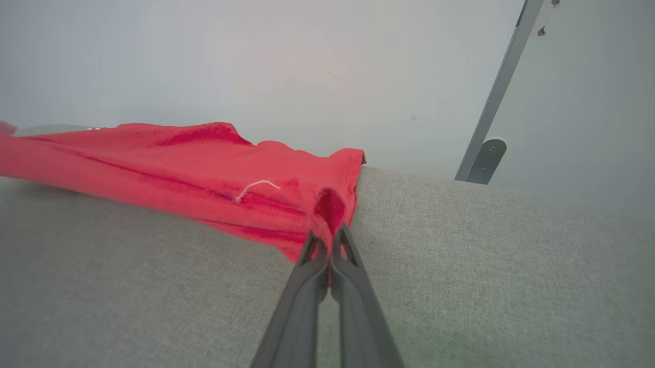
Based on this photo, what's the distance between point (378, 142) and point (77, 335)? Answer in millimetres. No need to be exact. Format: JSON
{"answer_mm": 464}

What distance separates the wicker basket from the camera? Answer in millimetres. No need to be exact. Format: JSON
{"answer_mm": null}

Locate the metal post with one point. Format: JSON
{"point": [490, 107]}

